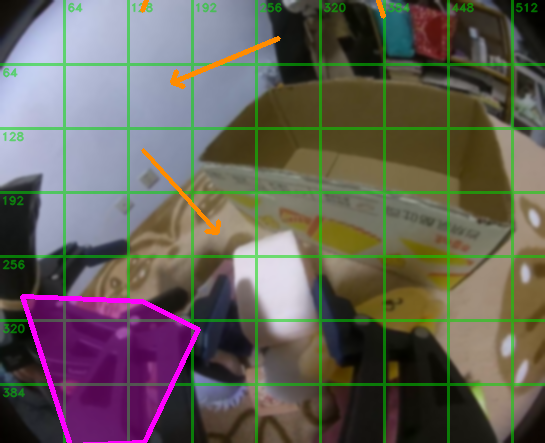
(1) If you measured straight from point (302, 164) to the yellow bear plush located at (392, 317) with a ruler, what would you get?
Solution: About 0.236 m
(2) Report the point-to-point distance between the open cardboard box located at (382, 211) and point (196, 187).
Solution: About 0.369 m
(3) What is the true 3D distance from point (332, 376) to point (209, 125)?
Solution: About 1.218 m
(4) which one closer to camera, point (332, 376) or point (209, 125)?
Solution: Point (332, 376)
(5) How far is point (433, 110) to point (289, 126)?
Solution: About 0.194 m
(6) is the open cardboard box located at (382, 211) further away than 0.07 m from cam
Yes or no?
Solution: Yes
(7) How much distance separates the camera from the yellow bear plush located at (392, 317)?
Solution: About 0.100 m
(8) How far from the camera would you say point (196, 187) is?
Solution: About 0.398 m
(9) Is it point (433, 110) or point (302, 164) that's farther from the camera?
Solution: Point (302, 164)
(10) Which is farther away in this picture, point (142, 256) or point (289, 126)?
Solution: Point (142, 256)
